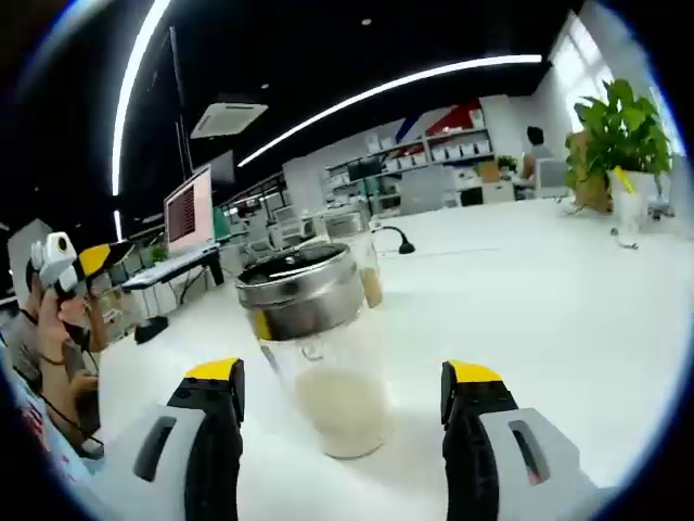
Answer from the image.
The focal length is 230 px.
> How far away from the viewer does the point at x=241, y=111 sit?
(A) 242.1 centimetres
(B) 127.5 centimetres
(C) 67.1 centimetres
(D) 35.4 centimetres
(A) 242.1 centimetres
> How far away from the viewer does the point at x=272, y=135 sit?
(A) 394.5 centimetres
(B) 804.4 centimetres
(A) 394.5 centimetres
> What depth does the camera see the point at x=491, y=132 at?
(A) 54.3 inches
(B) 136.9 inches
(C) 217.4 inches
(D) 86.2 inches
(B) 136.9 inches
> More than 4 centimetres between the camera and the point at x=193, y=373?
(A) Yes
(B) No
(A) Yes
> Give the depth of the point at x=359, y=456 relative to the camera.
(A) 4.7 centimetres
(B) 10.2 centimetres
(B) 10.2 centimetres
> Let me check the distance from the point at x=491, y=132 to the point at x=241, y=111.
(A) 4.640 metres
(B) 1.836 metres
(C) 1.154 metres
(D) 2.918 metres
(A) 4.640 metres
